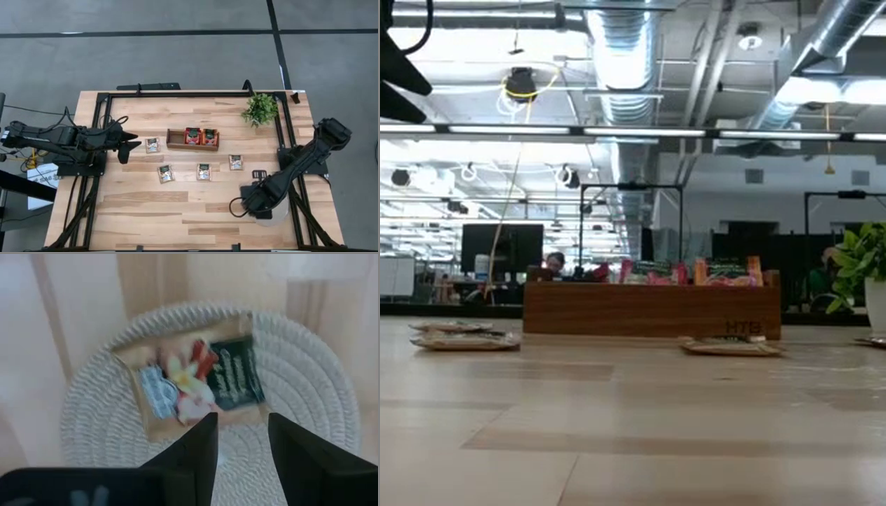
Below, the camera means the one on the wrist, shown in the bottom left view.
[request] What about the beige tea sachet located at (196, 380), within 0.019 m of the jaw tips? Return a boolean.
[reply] False
